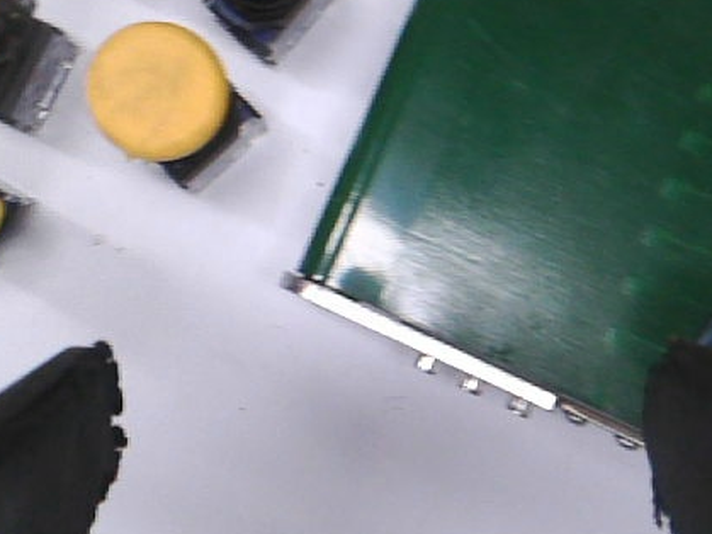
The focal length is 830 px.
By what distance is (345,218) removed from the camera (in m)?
0.231

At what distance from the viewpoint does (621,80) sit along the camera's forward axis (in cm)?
23.1

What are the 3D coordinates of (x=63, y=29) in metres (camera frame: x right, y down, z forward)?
(-0.106, -0.086, 0.302)

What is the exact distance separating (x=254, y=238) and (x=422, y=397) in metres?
0.082

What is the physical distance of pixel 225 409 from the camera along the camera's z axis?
299 millimetres

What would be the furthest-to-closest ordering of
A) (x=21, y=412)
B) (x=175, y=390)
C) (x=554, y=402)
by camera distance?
(x=175, y=390) > (x=554, y=402) > (x=21, y=412)

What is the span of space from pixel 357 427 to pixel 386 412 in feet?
0.038

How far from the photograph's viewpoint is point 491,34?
23.2cm

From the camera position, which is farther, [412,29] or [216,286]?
[216,286]

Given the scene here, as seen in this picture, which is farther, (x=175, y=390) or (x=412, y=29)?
(x=175, y=390)

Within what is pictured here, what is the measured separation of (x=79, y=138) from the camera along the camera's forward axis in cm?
30.1

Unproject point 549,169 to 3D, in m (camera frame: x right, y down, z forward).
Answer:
(0.054, -0.027, 0.231)

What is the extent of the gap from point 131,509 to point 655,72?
22.3cm

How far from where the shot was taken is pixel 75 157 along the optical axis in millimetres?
301

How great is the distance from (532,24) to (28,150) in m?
0.183

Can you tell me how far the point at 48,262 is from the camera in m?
0.300

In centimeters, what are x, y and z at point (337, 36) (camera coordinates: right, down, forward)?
(-0.7, -8.5, 30.2)

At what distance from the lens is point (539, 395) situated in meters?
0.228

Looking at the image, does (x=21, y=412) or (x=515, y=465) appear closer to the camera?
(x=21, y=412)

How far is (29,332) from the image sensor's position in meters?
0.300

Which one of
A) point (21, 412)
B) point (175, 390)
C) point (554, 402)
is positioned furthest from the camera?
point (175, 390)

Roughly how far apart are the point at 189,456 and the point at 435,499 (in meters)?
0.087

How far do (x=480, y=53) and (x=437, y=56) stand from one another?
12 mm
